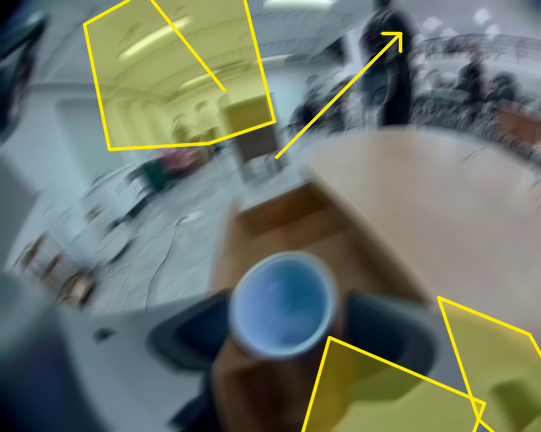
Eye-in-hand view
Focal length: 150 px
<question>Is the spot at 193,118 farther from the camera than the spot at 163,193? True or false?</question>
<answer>True</answer>
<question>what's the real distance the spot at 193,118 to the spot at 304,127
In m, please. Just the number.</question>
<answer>4.38</answer>
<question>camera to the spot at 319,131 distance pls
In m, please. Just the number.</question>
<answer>3.48</answer>
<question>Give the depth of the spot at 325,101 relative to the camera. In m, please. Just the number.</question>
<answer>3.75</answer>
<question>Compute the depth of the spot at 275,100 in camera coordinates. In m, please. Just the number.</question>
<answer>5.01</answer>
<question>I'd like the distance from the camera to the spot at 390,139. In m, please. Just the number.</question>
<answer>0.23</answer>
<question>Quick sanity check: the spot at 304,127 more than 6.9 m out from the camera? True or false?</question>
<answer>False</answer>
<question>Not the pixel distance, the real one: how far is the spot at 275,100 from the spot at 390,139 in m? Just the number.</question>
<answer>6.50</answer>
